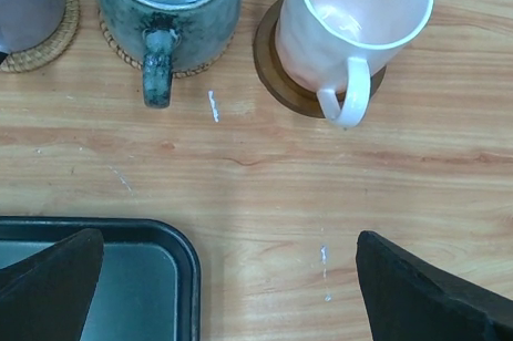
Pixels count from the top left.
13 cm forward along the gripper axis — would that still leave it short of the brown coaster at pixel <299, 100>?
Yes.

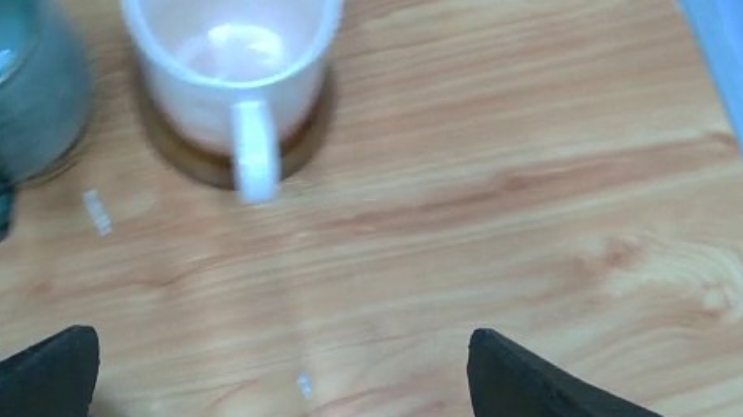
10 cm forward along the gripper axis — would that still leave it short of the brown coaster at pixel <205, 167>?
Yes.

